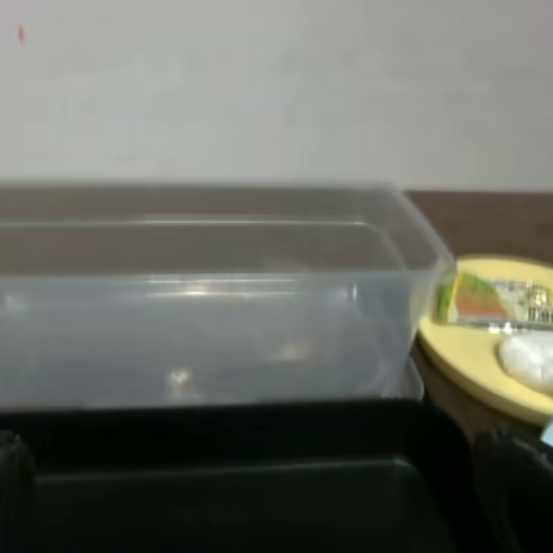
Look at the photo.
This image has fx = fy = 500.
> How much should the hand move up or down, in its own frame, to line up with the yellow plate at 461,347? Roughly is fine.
In the end effector's frame, the vertical correction needed to align with the yellow plate at 461,347 is 5 inches down.
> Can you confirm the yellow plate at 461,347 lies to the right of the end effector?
yes
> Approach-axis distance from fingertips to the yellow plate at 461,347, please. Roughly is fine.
For the fingertips to be even with the yellow plate at 461,347, the arm must advance 9 inches.
